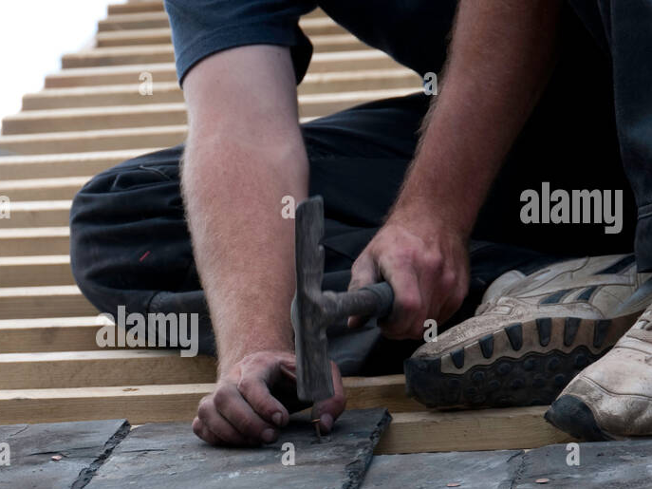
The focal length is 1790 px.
Which one's nearer, the surface at (388, 129) or the roofing hammer? Answer: roofing hammer
How far away from the viewer does the white sneaker near (530, 335) sit, in feet? Leave out the unit. Answer: 4.6
From where this photo was taken, how far away is the surface at (485, 330), in feet? Leave out the unit. Answer: 4.6
From where this photo was taken, how far away is the surface at (236, 77), in feet? Leave out the unit. Answer: 5.3
